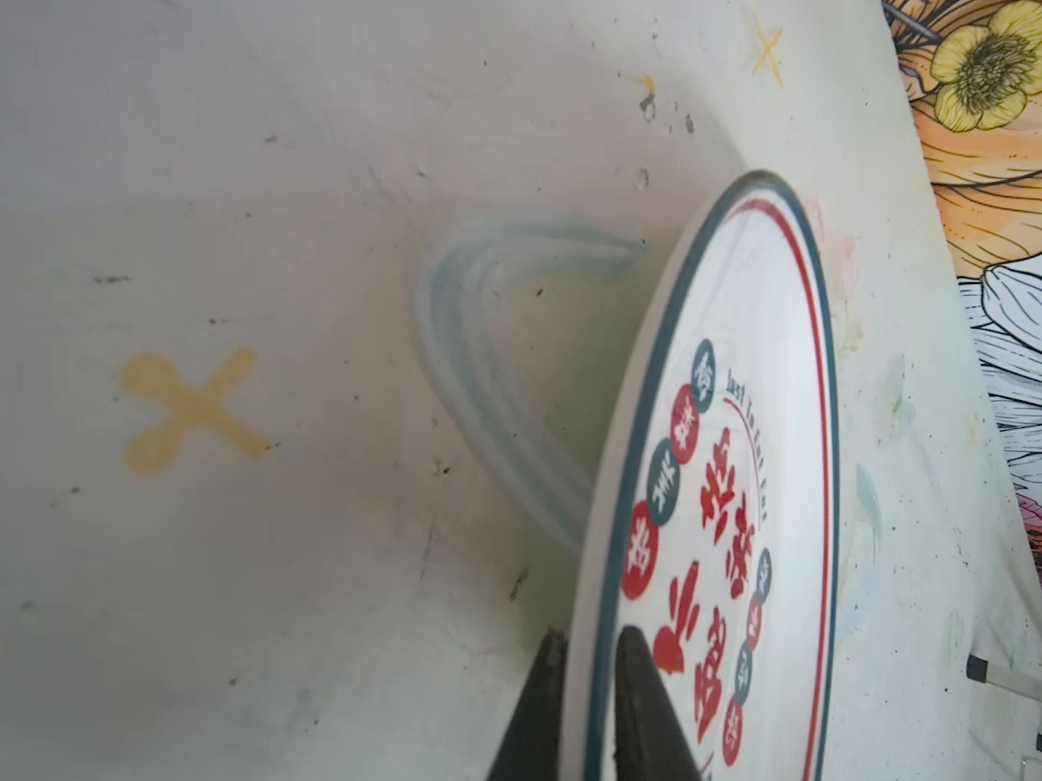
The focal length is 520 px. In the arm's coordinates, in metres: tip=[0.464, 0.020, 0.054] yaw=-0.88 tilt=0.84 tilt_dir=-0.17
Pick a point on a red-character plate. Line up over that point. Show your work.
Red-character plate: at (709, 539)
Where the gripper would land: (480, 598)
Gap right in the picture ≈ 0.071 m
Gap up in the picture ≈ 0.004 m
Picture right, in the arm's axes = (cos(yaw), sin(yaw)) = (cos(-0.88), sin(-0.88)) = (0.637, -0.771)
Picture up, in the arm's axes = (-sin(yaw), cos(yaw)) = (0.771, 0.637)
Move = gap right × picture right + gap up × picture up = 0.071 × (0.637, -0.771) + 0.004 × (0.771, 0.637) = (0.048, -0.052) m
Goal = tip + move = (0.464, 0.020) + (0.048, -0.052) = (0.512, -0.032) m
Length of the move = √(0.048² + (-0.052)²) = 0.071 m
Lined up before moving (within 0.02 m)? 0.071 ≥ 0.02, so no
